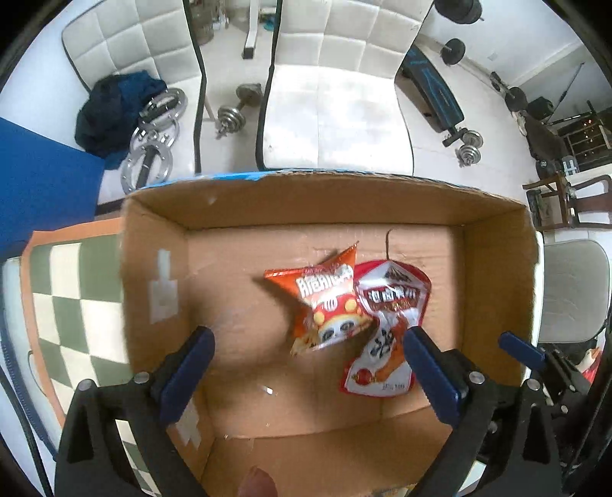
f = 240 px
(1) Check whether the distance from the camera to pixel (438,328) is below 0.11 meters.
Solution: No.
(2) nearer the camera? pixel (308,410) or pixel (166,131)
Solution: Pixel (308,410).
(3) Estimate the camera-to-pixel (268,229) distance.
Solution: Roughly 0.221 meters.
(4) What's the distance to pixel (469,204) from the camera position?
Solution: Roughly 0.165 meters.
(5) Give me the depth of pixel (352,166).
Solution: Roughly 0.559 meters.
